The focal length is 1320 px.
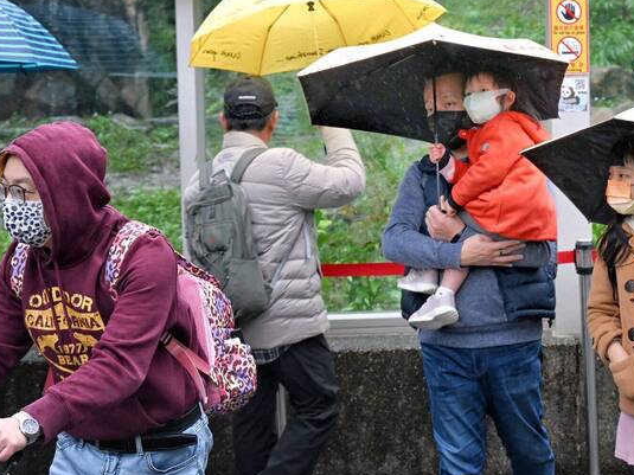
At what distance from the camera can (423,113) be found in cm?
508

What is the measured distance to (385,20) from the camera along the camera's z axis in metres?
5.95

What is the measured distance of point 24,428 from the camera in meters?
3.09

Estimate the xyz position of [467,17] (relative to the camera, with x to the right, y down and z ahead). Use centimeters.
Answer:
(76, -112, 668)

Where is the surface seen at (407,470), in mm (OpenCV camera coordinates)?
(450, 1164, 6606)

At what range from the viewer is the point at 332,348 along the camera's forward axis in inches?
259

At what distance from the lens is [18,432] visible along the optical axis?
307 centimetres

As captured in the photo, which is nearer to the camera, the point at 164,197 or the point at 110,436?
the point at 110,436

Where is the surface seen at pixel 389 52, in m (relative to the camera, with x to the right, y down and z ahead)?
(0.25, -0.65, 4.63)

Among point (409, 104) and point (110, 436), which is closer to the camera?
point (110, 436)

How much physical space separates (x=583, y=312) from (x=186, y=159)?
209 centimetres

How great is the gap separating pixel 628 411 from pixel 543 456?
491 mm

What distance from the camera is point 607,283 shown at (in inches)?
177

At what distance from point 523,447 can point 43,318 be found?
79.6 inches

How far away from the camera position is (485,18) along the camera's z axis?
21.8 ft

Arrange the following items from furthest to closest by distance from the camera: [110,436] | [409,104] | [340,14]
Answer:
1. [340,14]
2. [409,104]
3. [110,436]

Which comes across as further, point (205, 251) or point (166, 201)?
point (166, 201)

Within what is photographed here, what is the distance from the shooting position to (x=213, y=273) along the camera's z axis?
5.43 m

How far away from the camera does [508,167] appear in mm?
4557

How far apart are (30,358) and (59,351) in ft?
10.9

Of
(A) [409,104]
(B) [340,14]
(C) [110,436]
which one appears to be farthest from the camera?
(B) [340,14]

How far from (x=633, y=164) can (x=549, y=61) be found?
50cm

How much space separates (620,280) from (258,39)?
2.31m
